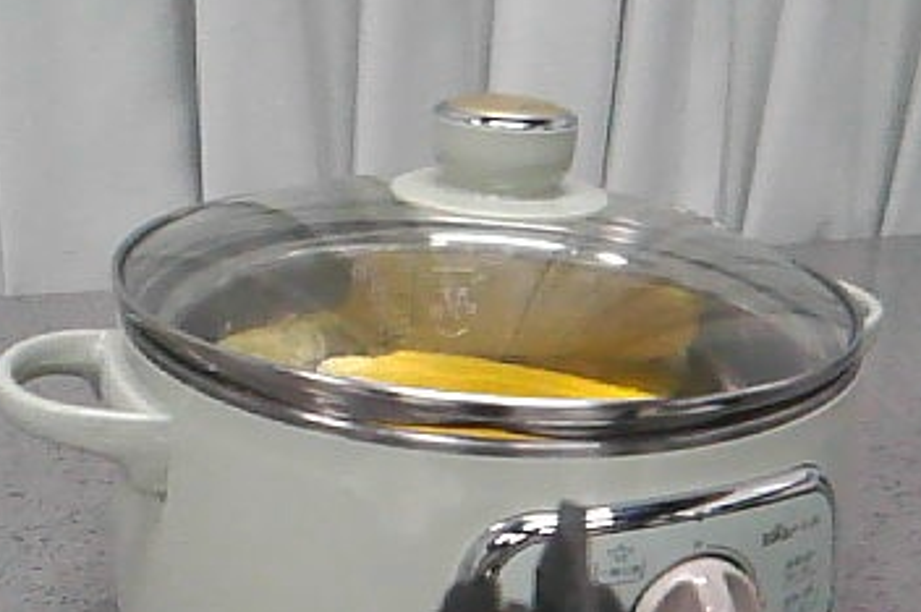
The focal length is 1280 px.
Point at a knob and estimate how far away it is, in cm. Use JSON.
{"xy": [697, 610], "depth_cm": 33.1}
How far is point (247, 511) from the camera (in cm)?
34.0
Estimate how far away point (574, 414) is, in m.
0.318
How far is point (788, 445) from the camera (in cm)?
35.2
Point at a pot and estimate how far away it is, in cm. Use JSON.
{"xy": [430, 440], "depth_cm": 31.7}
